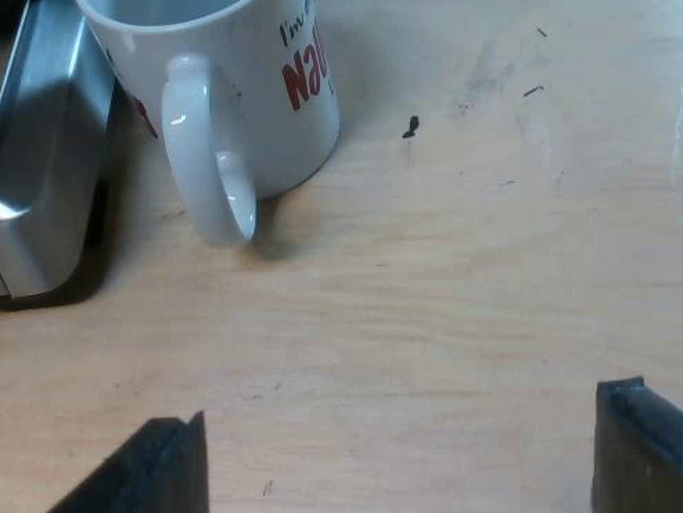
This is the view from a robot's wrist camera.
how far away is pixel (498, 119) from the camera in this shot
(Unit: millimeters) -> 363
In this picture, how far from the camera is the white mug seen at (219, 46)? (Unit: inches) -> 11
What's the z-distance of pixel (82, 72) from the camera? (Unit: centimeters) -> 35
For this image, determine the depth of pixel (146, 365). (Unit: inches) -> 13
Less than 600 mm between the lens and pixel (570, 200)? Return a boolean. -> True
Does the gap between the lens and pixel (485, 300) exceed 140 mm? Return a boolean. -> True
